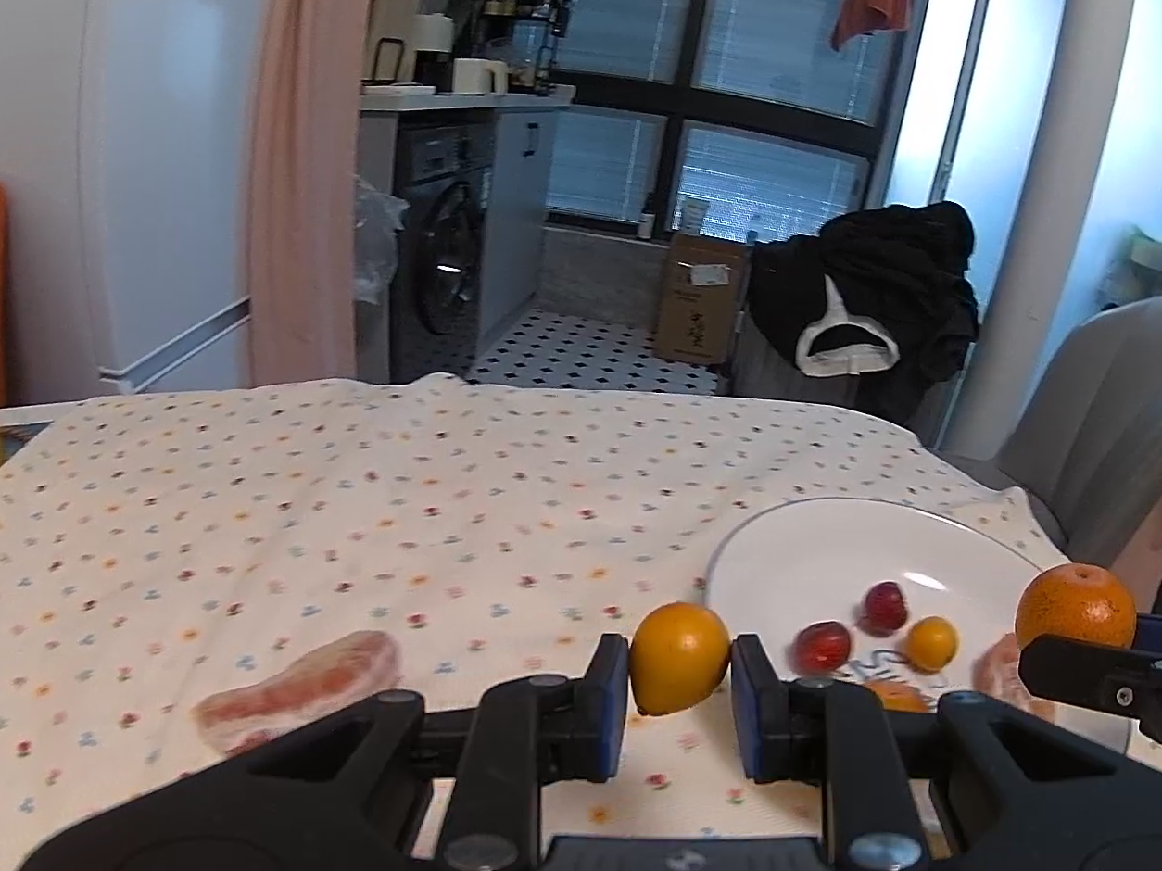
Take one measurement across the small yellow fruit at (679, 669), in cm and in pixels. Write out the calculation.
Physical size: about 2.3 cm
Edge pixels: (679, 603), (679, 711)
Size in pixels = 711 - 603 = 108 px
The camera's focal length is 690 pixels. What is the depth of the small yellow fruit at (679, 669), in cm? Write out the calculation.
Depth = focal length * physical size / size in pixels = 690 * 2.3 / 108 = 14.7 cm
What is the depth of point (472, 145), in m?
1.679
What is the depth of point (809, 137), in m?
2.416
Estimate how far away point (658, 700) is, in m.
0.139
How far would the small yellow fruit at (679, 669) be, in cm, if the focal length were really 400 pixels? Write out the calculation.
Depth = focal length * physical size / size in pixels = 400 * 2.3 / 108 = 8.5 cm
